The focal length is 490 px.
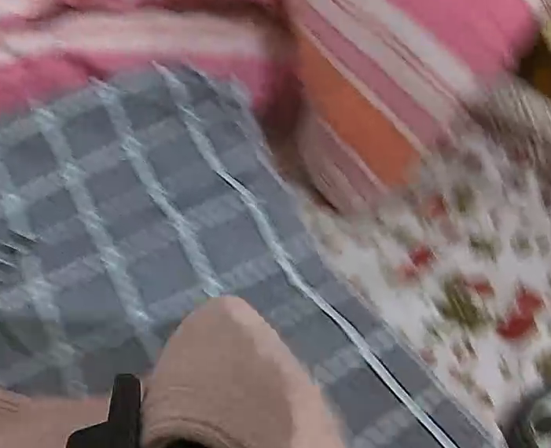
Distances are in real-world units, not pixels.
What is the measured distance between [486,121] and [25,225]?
374 mm

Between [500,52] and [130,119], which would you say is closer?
[500,52]

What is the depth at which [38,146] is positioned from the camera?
27.6 centimetres

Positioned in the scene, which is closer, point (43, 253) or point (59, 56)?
point (43, 253)

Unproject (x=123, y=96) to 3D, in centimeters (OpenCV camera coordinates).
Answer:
(-9.4, -8.3, 29.3)

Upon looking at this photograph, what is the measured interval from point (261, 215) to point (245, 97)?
9.3cm

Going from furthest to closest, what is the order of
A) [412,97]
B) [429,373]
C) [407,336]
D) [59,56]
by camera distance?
[59,56] > [412,97] > [407,336] > [429,373]

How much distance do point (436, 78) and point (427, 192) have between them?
0.104 metres

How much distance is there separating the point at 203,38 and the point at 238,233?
161 millimetres

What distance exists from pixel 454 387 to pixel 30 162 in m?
0.273

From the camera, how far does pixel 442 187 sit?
33.5 cm

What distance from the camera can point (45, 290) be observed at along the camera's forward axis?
23.3 cm

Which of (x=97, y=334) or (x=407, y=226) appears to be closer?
(x=97, y=334)

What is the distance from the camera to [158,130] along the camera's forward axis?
0.300 meters

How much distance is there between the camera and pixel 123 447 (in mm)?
80

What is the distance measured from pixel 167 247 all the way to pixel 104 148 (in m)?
0.083

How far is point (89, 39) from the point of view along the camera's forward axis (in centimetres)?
30.0

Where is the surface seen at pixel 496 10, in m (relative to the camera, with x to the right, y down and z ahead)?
(0.129, -0.118, 0.233)

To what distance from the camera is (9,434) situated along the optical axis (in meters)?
0.152

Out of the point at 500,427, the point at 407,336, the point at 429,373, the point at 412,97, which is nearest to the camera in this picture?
the point at 500,427

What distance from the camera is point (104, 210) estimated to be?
0.897 feet

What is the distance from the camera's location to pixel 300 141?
0.348 meters

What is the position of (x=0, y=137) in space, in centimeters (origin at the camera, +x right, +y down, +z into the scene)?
(-17.0, -5.9, 26.9)
